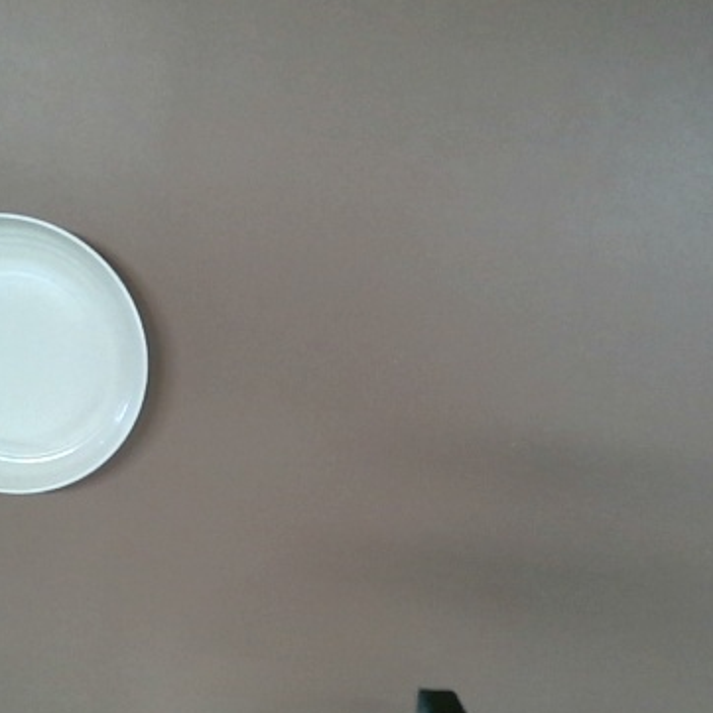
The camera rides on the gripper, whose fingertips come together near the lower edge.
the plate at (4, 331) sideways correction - 161 mm left
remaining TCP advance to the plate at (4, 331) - 397 mm
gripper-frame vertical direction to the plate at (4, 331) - up
